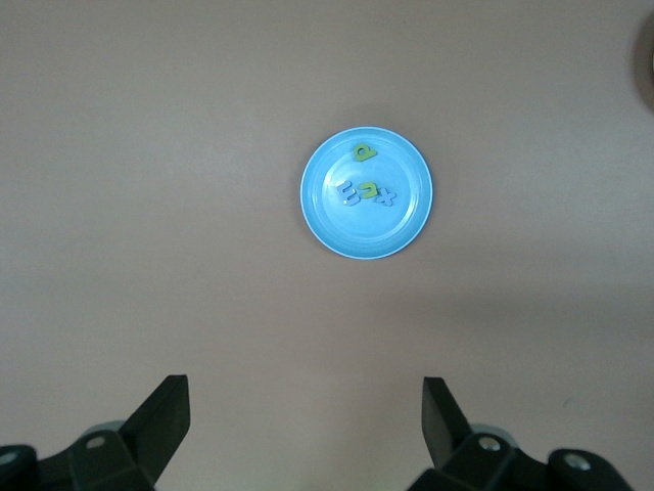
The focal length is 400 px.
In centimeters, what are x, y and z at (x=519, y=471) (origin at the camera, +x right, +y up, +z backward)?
(4.8, -5.6, -9.9)

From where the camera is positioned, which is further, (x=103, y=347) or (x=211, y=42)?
(x=103, y=347)

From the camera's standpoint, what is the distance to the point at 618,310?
0.62 m

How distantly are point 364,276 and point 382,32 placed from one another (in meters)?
0.37

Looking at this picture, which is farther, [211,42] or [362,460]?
[362,460]

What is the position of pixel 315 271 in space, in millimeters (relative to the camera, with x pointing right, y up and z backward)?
(-24, -35, -646)

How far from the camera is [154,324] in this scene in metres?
0.68

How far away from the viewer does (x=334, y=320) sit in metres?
0.65

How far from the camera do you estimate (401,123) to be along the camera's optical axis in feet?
1.99

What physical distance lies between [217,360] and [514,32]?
698mm

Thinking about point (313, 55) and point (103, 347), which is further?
point (103, 347)

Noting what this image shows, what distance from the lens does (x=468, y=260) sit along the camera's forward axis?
62.6 cm

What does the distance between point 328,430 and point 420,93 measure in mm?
570

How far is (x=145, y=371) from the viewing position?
2.262 feet

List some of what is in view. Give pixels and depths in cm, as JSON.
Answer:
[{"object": "blue plate", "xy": [389, 229], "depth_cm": 62.0}]

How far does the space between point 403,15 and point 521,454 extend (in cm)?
63.0

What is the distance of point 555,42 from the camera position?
0.58 m

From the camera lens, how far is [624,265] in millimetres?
611
